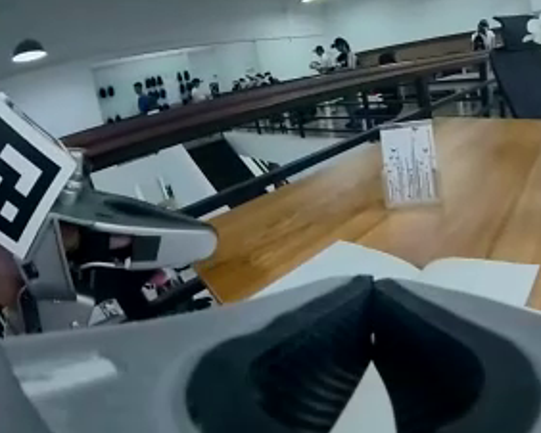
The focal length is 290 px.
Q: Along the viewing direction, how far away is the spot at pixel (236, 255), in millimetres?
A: 485 mm or so.
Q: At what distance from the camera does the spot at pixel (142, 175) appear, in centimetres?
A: I'd say 493.7 cm.
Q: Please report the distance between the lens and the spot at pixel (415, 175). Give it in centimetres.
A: The camera is 44.4 cm from the spot at pixel (415, 175).
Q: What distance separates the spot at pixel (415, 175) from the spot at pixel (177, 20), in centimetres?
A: Approximately 585.9 cm.
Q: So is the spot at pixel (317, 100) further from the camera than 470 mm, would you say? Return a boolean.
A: True
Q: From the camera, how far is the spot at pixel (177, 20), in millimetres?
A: 4715 mm.
